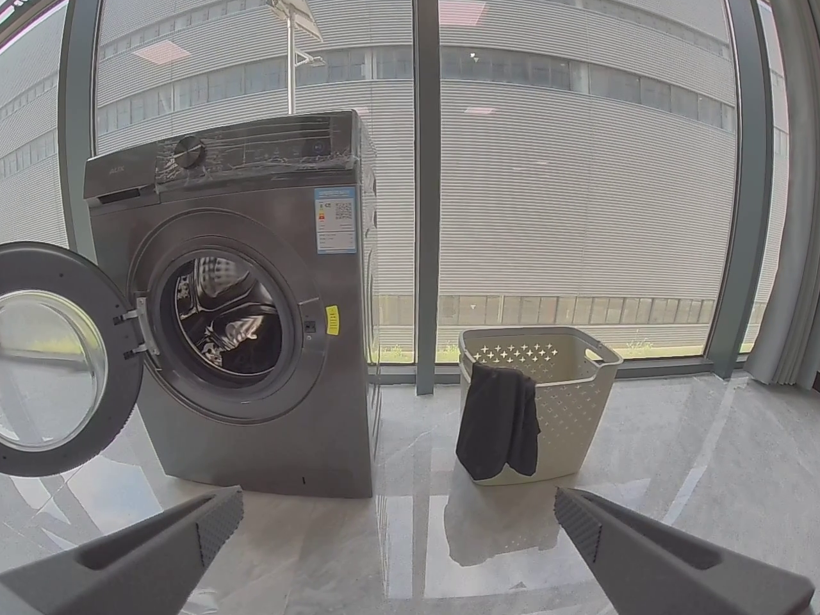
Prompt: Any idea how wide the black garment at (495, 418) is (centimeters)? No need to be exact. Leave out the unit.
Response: 17

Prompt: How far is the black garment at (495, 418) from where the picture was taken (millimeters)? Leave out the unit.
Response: 664

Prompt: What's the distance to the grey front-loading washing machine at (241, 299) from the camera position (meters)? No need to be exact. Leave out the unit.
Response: 0.69

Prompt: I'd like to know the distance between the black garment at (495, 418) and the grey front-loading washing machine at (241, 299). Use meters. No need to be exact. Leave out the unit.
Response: 0.60

